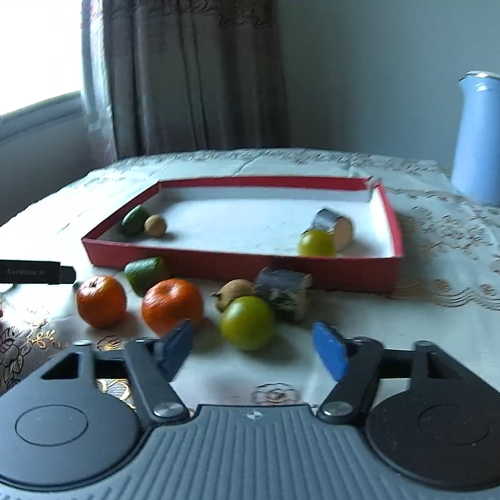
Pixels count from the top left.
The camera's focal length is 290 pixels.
Input: For which would a laser rangefinder at the camera measure a longer light flight time: the brown fruit at (235, 289) or the blue kettle?
Output: The blue kettle.
Input: If I put my fingers on the left side of the blue kettle, from the camera's view, are they between the blue kettle and the brown fruit at (235, 289)?
Output: Yes.
Input: Dragging both straight at the camera, does the brown fruit at (235, 289) reach it before the blue kettle?
Output: Yes.
Input: From the camera's view, would pushing the blue kettle on its right side make it slide toward the brown fruit at (235, 289)?
Output: Yes.
Input: In a NumPy image array indexed as img[row, col] with row 0 at the top, is the row index of the brown fruit at (235, 289) larger than that of the blue kettle?
Output: Yes.
